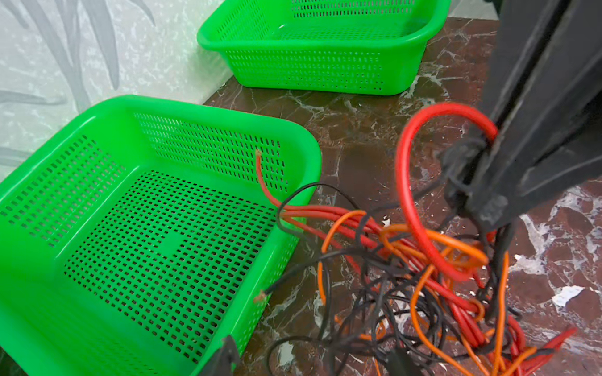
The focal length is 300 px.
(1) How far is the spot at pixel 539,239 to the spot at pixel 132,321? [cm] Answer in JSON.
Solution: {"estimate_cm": 41.4}
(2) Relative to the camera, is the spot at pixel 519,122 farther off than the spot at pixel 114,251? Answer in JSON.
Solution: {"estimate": false}
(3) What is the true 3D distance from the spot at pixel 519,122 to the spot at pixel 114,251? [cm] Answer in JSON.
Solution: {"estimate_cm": 43.6}
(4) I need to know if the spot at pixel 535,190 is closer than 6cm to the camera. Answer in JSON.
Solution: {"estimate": false}
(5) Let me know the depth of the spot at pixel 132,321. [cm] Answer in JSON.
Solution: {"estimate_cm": 32.4}
